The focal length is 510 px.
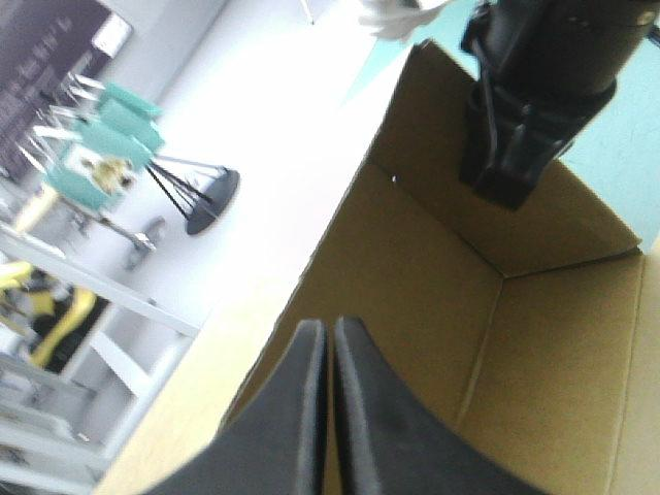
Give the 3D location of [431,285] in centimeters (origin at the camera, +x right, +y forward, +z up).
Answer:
(7.2, 34.9, -4.3)

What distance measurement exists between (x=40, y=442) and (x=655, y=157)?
2.583 meters

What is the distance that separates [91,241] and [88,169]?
1562mm

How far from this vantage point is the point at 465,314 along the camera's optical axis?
0.357 meters

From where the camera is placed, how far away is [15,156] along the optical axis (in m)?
4.203

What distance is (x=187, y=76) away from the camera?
5.045 metres

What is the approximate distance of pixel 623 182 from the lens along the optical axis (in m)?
0.356

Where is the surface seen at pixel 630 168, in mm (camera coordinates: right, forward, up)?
(211, 357, 37)

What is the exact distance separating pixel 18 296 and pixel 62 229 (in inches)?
50.31

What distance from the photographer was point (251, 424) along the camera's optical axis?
7.5cm

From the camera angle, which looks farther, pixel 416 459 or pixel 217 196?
pixel 217 196

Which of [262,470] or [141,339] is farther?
[141,339]

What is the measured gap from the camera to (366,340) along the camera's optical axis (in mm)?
103

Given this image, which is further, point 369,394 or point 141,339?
point 141,339

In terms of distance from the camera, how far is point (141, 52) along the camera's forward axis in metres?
4.572

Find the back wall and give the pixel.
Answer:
(413,279)

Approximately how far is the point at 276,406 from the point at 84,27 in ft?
16.131

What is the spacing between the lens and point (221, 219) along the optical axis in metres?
2.949
